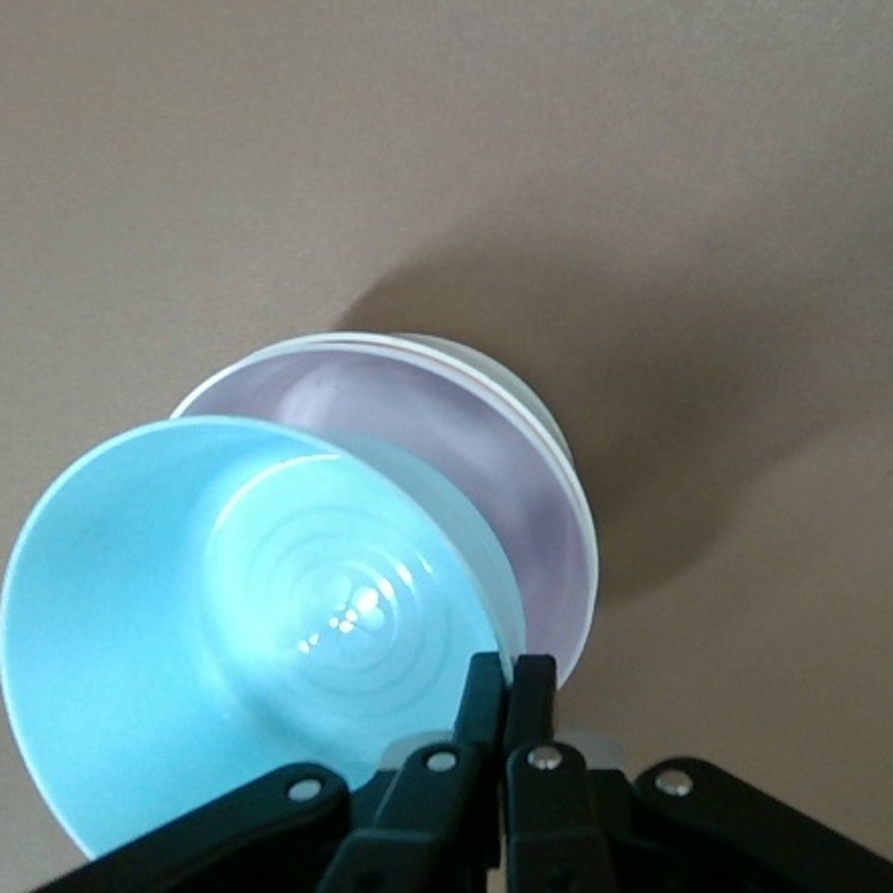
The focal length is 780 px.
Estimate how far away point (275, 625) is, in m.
0.195
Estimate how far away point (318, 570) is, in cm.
19.3
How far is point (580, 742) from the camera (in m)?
0.232
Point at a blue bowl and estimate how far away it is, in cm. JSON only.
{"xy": [237, 621], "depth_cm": 19.4}
